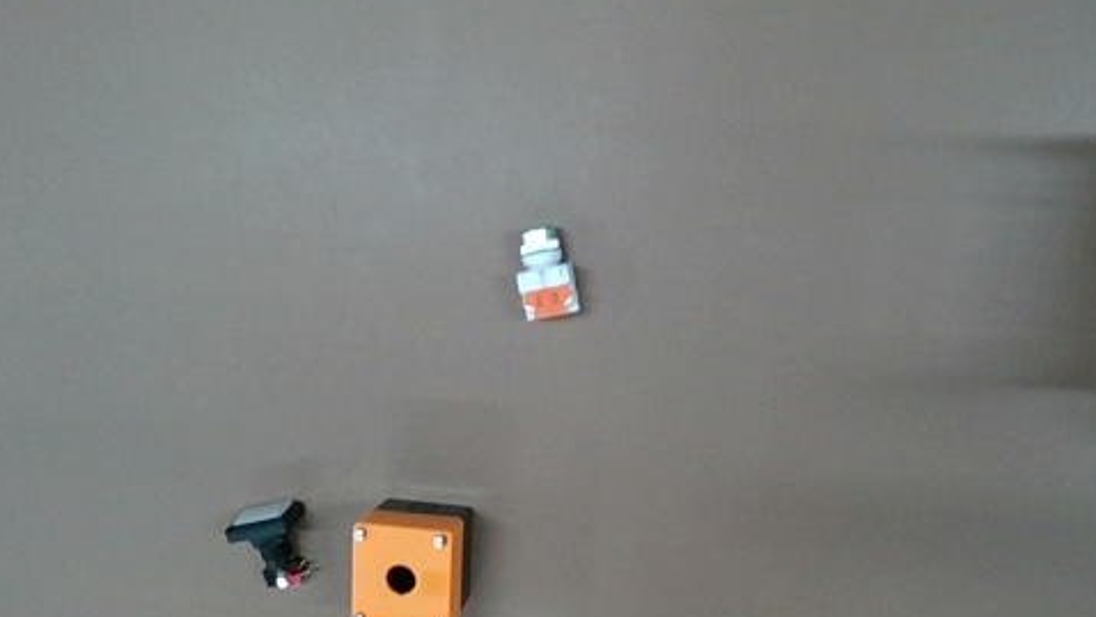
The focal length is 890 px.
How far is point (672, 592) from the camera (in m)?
0.67
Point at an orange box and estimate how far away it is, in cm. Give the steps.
Location: (411, 547)
Endpoints: (351, 563), (468, 570)
Size in pixels = √((468 - 351)² + (570 - 563)²) = 117 px
Physical size ≈ 8.2 cm
Distance = focal length × physical size / size in pixels = 890 × 8.2 / 117 = 62.4 cm
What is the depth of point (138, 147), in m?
0.65
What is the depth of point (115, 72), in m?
0.65
